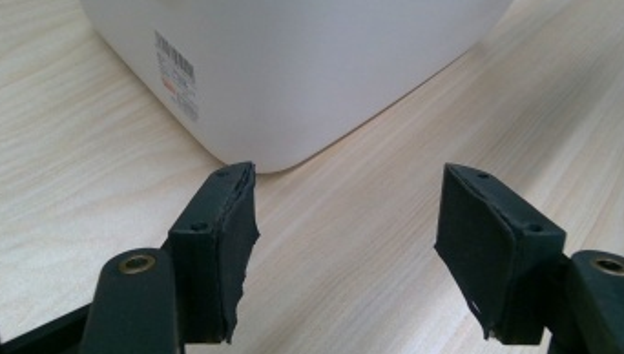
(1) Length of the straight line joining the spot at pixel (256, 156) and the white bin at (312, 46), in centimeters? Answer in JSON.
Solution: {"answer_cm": 6.0}
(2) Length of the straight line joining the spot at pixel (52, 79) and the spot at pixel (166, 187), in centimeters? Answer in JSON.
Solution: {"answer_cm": 9.1}
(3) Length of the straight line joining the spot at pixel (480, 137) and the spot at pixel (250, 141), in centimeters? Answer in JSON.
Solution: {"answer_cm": 15.2}
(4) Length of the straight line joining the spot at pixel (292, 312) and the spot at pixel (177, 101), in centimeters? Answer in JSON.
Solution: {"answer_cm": 10.5}
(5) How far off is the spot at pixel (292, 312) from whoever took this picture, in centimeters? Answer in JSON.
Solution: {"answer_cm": 16.6}
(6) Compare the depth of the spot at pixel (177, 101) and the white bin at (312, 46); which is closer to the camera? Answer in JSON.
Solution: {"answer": "white bin at (312, 46)"}
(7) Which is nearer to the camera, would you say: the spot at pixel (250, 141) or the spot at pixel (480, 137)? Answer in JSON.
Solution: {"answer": "spot at pixel (250, 141)"}
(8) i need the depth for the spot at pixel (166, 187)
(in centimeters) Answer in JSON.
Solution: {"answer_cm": 18.7}
